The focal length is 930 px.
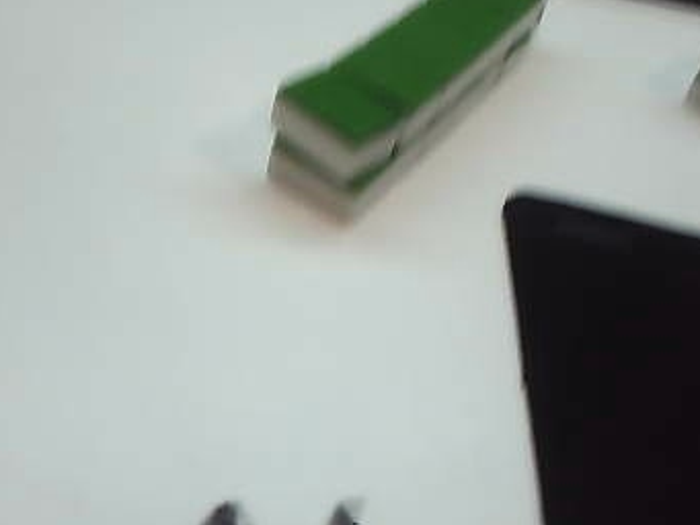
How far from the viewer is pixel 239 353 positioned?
328mm

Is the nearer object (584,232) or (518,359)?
(518,359)

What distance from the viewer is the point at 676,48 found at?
59.7 centimetres

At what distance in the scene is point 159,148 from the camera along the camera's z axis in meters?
0.395

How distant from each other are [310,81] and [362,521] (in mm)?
179

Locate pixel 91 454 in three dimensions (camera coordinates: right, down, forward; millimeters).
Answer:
(-77, 57, 288)

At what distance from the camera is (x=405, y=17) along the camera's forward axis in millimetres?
439

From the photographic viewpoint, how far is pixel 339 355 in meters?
0.338

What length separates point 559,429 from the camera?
1.097 ft

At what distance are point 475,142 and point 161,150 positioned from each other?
0.157 m

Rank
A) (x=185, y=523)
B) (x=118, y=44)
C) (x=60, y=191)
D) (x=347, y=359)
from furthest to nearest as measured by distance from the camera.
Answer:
(x=118, y=44)
(x=60, y=191)
(x=347, y=359)
(x=185, y=523)

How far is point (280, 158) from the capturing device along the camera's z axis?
15.30 inches

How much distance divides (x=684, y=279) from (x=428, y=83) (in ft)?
0.472

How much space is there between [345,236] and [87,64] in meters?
0.150

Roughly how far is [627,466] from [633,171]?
194mm

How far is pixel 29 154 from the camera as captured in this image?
374 millimetres

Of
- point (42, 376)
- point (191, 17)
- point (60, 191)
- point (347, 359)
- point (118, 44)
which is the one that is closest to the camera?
point (42, 376)

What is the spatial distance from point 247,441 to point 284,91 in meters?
0.143

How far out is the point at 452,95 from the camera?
1.403 feet

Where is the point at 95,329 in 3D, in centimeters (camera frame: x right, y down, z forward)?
(-8.6, 2.2, 32.1)

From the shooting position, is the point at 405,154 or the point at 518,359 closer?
the point at 518,359

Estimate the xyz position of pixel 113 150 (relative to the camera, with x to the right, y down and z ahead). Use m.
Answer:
(-0.098, -0.047, 0.388)

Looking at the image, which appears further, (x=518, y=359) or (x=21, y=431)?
(x=518, y=359)
